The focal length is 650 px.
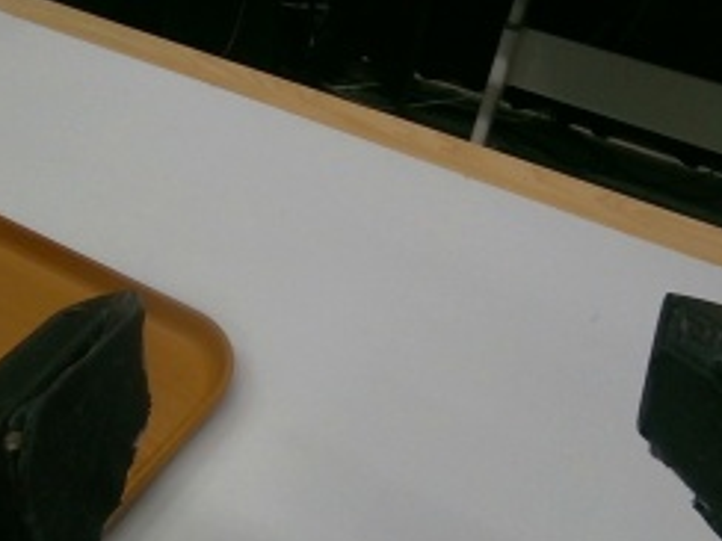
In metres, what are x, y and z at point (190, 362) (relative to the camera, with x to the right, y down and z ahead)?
(-0.068, 0.037, 0.254)

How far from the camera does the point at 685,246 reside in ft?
1.439

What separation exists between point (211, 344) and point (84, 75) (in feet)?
0.979

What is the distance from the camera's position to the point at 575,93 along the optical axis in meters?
1.633

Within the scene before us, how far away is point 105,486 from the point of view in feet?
0.254

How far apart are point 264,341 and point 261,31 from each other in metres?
1.555

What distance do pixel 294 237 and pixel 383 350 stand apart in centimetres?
9.0

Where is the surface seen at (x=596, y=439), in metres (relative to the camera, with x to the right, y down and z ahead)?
(0.095, 0.069, 0.264)

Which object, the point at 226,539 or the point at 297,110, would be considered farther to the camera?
the point at 297,110

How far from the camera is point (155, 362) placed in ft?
0.826

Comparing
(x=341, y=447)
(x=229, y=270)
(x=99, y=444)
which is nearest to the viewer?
(x=99, y=444)

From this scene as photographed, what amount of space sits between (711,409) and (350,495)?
0.521ft

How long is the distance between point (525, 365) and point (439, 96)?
69.34 inches

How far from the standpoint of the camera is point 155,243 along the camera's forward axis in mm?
317

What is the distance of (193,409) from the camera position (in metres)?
0.234

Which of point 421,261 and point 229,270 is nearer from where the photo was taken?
point 229,270

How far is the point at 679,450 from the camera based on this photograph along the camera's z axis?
0.089 m

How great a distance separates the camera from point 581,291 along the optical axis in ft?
1.136

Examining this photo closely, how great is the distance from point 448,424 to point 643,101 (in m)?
1.536

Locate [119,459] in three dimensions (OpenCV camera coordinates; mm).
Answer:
(-32, 25, 82)

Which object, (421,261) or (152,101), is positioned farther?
(152,101)

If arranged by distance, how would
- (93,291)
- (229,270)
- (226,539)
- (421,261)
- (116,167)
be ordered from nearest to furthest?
1. (226,539)
2. (93,291)
3. (229,270)
4. (421,261)
5. (116,167)

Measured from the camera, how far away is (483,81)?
196.0 cm
